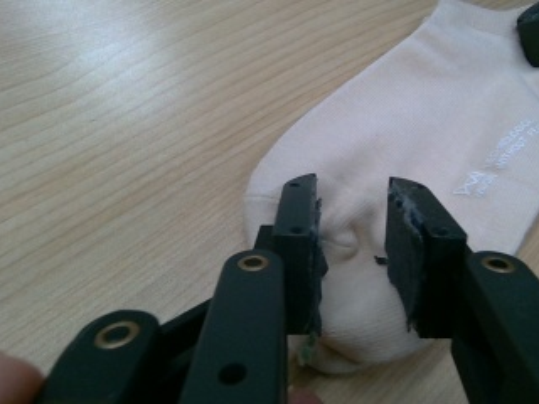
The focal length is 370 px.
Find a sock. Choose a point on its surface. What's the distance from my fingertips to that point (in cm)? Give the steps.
Where the fingertips would meet: at (347, 226), depth ≈ 11.4 cm
Sock: at (462, 122), depth ≈ 14.0 cm
Ahead = object depth - fingertip depth = 14.0 - 11.4 = 2.6 cm
Right of the fingertips ≈ 4.6 cm
Down from the fingertips ≈ -3.8 cm
Straight-line distance = √(ahead² + right² + down²) = √(2.6² + 4.6² + (-3.8)²) = 6.5 cm
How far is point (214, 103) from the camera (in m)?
0.142
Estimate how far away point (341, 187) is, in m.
0.106
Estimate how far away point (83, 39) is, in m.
0.153
